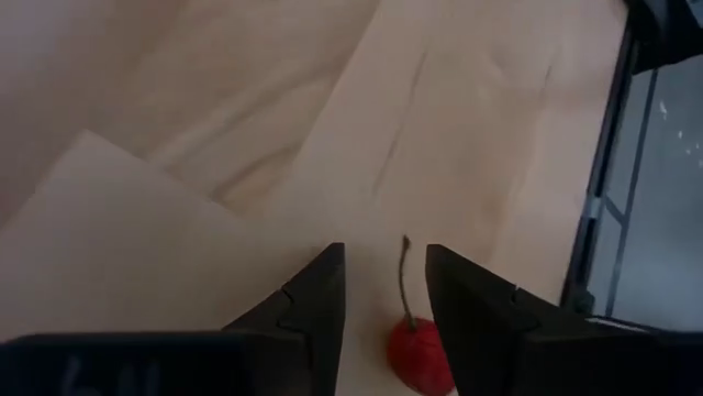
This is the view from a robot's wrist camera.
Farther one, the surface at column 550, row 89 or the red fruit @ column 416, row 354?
The surface at column 550, row 89.
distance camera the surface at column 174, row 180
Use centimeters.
9.6 cm.
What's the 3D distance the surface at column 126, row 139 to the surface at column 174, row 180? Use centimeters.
1.5 cm.
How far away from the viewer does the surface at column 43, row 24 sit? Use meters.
0.084 m.
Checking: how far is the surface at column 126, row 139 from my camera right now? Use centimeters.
9.1 cm.
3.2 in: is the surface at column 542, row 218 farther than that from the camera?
Yes.
